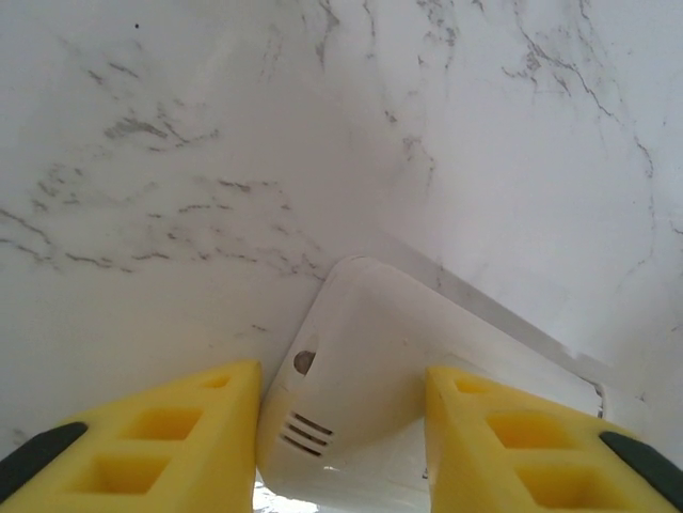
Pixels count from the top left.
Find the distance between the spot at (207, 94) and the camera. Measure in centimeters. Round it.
8 cm

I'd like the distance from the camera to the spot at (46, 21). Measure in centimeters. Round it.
7 cm

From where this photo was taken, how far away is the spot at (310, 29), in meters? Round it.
0.09 m

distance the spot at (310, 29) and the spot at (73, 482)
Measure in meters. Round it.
0.09 m

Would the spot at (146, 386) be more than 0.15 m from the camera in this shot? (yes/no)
no

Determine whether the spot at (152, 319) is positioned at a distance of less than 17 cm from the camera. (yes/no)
yes

